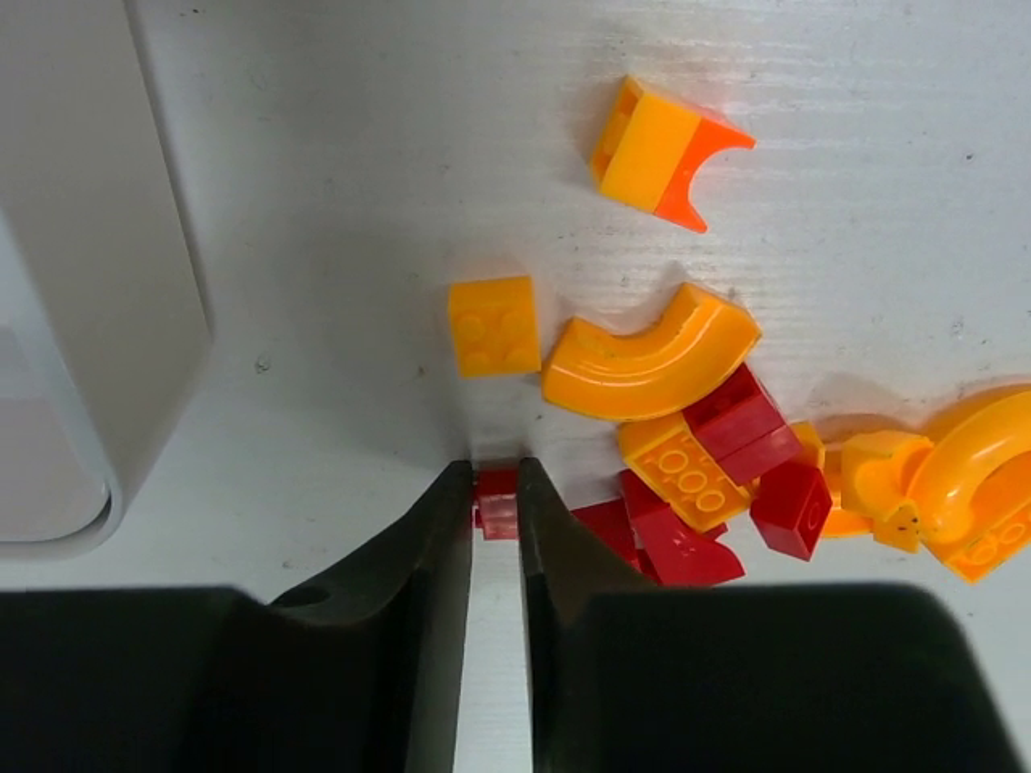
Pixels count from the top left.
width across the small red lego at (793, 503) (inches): 0.7
